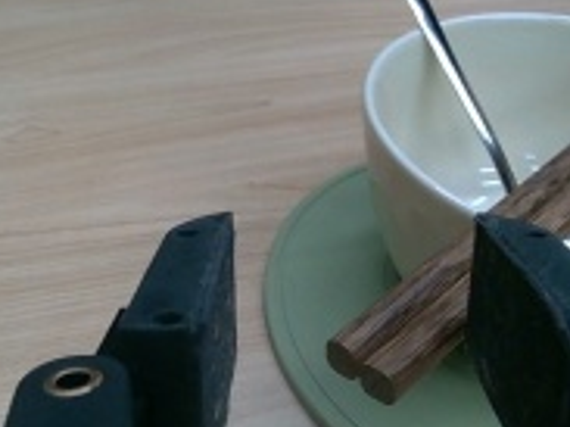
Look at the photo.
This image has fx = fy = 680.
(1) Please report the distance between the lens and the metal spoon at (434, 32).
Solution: The camera is 8.0 inches from the metal spoon at (434, 32).
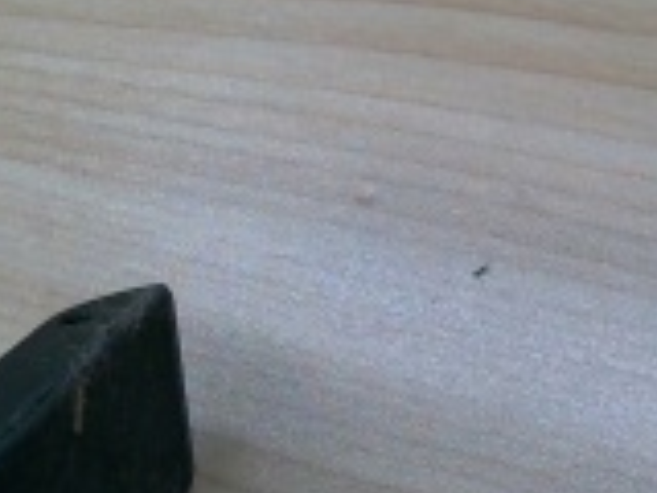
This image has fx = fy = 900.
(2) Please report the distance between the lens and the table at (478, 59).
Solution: The camera is 5.0 inches from the table at (478, 59).
